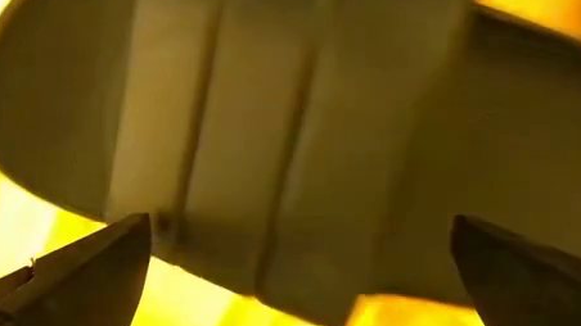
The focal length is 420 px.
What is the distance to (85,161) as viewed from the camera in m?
0.168

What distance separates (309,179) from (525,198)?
0.303ft

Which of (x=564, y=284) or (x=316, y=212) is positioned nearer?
(x=564, y=284)

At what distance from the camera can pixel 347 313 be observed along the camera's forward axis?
0.120 m

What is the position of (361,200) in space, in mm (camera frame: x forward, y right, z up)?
(110, 18, -10)

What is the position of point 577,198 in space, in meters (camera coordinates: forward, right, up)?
(0.154, 0.103, -0.013)

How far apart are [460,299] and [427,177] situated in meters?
0.053

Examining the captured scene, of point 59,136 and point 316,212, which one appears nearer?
point 316,212

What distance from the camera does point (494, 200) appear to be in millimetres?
156

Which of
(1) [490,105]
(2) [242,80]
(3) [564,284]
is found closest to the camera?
(3) [564,284]

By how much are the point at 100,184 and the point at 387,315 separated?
0.136m

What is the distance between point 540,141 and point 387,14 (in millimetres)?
88

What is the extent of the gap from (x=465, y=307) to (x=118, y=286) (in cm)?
14.2

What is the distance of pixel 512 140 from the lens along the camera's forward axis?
14.9cm

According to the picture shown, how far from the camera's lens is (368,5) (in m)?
0.096

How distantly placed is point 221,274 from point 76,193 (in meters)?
0.088

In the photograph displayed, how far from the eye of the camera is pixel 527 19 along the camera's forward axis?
5.64 inches

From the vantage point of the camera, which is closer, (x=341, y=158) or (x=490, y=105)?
(x=341, y=158)

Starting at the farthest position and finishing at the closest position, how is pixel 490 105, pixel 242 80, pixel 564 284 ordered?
pixel 490 105, pixel 242 80, pixel 564 284

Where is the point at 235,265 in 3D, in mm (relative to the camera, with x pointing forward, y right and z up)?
(121, -16, -30)

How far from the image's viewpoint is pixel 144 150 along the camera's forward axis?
0.374 feet

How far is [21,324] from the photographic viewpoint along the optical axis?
56mm

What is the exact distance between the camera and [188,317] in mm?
196
